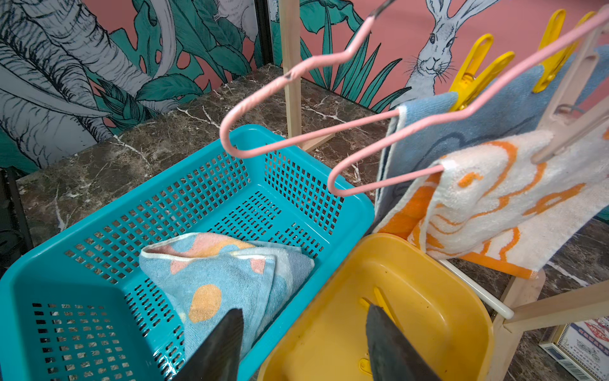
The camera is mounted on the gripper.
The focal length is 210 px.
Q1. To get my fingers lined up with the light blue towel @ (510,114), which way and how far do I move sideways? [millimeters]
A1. Right: 194 millimeters

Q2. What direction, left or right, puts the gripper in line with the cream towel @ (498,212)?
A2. Right

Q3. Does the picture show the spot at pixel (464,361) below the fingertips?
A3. Yes

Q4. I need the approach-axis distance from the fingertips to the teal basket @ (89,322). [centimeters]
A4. About 9.8 centimeters

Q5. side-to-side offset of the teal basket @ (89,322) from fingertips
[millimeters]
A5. Left: 251 millimeters

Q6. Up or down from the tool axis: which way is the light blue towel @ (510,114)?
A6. Up

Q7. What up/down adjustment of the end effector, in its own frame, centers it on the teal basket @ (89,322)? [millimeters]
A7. Down: 148 millimeters

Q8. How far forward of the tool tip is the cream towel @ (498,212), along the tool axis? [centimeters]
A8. About 10.2 centimeters

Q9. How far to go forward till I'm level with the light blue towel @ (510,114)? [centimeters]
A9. About 14.9 centimeters

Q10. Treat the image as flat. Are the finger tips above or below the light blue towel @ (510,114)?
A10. Below

